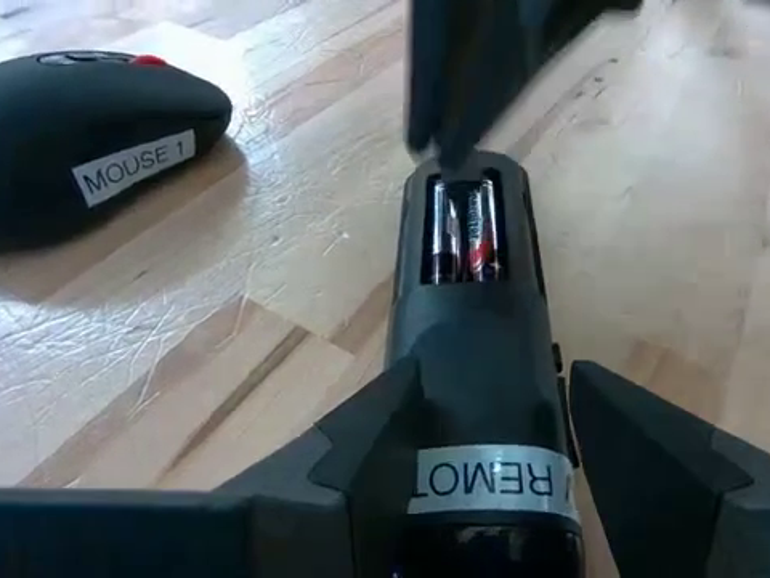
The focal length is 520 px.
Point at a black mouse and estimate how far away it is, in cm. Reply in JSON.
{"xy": [61, 127], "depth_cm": 15.3}
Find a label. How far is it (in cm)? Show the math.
Pixel: (108, 175)
Endpoints: (78, 188), (192, 145)
Apparent size = sqrt((192 - 78)^2 + (188 - 145)^2) = 122 px
Actual size ≈ 3.9 cm
Depth = focal length * actual size / apparent size = 520 * 3.9 / 122 = 16.6 cm
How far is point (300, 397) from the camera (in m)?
0.13
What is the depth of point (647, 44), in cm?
27.0
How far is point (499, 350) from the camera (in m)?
0.12
